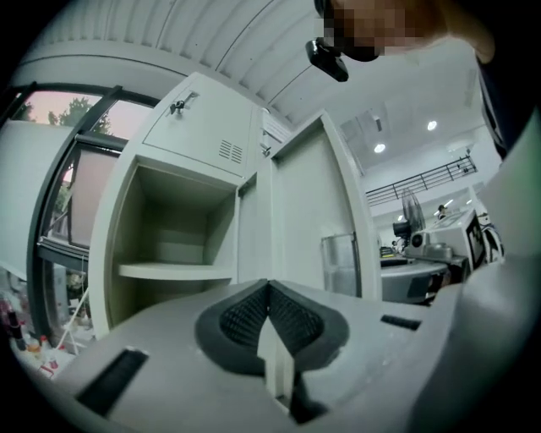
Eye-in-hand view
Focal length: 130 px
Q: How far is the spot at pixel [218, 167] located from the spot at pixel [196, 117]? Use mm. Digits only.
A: 173
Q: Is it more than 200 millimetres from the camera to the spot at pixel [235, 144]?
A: yes
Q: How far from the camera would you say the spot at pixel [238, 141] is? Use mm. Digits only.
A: 348
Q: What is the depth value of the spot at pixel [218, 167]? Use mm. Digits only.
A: 284
